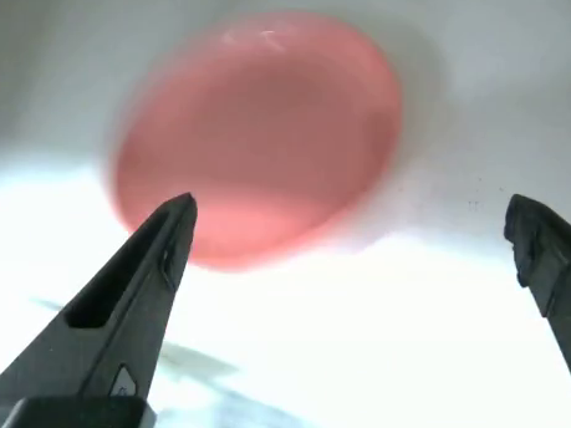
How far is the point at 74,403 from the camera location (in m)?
0.060

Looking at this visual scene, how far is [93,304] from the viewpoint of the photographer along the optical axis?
0.261 feet

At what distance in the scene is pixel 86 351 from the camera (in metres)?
0.067

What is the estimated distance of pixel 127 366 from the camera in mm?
75

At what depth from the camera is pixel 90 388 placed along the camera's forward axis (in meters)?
0.063

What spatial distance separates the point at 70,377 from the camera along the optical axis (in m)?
0.063

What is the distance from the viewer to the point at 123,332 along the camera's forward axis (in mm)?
73
